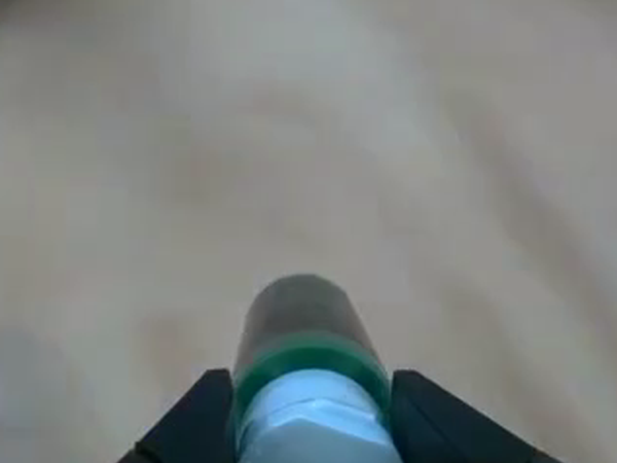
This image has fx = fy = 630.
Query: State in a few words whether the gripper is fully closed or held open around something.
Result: Held open around an object.
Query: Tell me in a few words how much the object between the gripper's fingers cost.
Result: Can't tell from the photo.
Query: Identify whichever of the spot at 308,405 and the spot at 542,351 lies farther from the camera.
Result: the spot at 542,351
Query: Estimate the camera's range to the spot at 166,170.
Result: about 38.9 cm
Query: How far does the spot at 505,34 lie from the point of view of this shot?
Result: about 34.8 cm
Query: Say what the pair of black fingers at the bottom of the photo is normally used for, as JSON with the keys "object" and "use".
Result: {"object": "black gripper fingers", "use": "grasping and holding objects"}
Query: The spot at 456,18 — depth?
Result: about 35.7 cm
